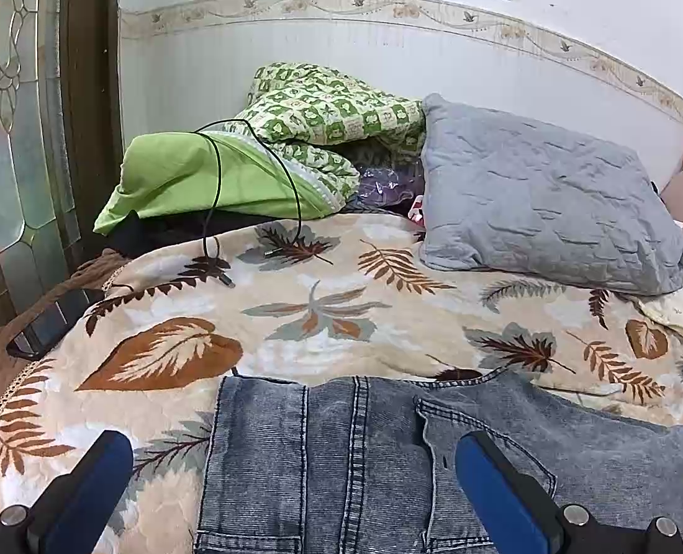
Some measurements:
Query: Which is the more faraway one, pixel (282, 484) or pixel (143, 234)?
[A] pixel (282, 484)
[B] pixel (143, 234)
Result: [B] pixel (143, 234)
Query: Given 60 inches, is pixel (568, 279) nearer the camera than that?
[A] No
[B] Yes
Result: [B] Yes
Query: Estimate the distance between the camera and pixel (163, 435).
[A] 3 inches
[B] 5 inches
[C] 10 inches
Result: [C] 10 inches
Query: camera to pixel (171, 418) longer than camera to pixel (64, 532)?
[A] Yes
[B] No
Result: [A] Yes
